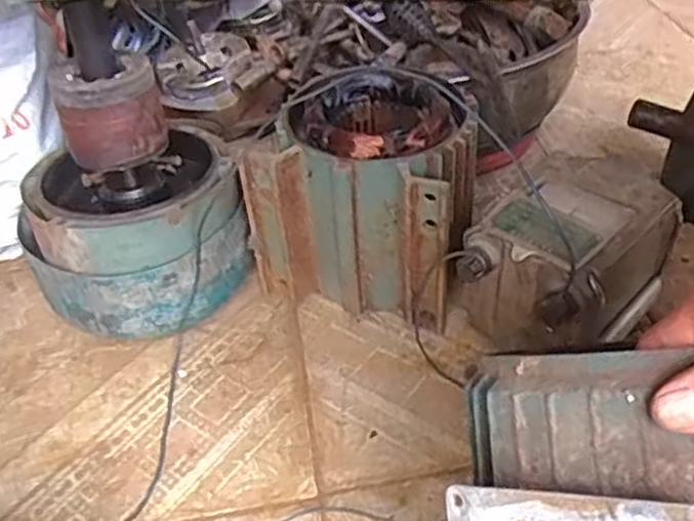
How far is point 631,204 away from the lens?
0.534m

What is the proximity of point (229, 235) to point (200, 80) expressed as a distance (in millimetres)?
286

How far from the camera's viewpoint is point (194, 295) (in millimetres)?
624

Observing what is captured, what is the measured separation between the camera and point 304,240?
63.0cm

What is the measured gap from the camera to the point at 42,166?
653 mm

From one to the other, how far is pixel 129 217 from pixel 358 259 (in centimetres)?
18.3

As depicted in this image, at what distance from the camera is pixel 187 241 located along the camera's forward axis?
1.938 feet

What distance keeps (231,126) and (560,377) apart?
0.644 meters

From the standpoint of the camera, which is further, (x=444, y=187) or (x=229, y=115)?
(x=229, y=115)

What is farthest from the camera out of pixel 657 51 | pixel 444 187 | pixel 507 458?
pixel 657 51

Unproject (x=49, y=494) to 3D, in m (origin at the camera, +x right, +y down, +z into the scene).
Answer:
(-0.216, 0.171, 0.548)

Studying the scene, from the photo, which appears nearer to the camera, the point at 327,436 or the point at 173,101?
the point at 327,436

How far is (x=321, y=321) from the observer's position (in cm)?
65.5

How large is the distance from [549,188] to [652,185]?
74 millimetres

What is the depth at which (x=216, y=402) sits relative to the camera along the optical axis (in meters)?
0.598

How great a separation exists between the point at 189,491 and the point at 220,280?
0.180m

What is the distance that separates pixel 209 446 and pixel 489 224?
26.9cm

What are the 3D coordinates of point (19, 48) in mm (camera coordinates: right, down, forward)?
(-278, -180, 641)

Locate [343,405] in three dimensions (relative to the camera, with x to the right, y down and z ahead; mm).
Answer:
(-2, 114, 583)

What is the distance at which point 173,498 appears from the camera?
0.536 meters

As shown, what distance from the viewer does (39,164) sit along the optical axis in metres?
0.654

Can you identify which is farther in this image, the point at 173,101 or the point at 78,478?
the point at 173,101

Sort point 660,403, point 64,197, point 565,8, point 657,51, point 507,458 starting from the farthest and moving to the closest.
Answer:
1. point 657,51
2. point 565,8
3. point 64,197
4. point 507,458
5. point 660,403
